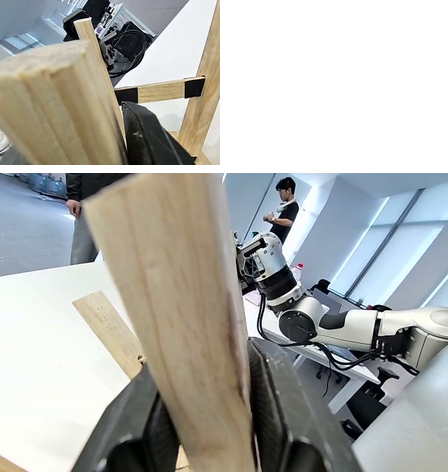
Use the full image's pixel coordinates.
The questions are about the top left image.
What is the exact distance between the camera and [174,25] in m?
0.593

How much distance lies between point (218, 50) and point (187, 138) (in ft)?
0.356

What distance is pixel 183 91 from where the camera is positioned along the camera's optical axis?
197mm

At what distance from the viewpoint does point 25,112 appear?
4.6 centimetres

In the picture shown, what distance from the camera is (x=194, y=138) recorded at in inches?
8.19

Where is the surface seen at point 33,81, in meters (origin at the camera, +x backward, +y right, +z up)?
(-0.044, -0.021, 0.000)

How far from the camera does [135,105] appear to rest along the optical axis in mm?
82

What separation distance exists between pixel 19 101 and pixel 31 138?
0.013m

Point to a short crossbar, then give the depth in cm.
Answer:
(159, 91), 19.6 cm

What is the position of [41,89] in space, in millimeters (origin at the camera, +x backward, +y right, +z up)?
(-45, -19, -2)

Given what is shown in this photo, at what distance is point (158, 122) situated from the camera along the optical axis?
6.6 centimetres

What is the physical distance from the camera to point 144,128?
61 mm

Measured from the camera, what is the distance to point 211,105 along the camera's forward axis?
0.194 meters
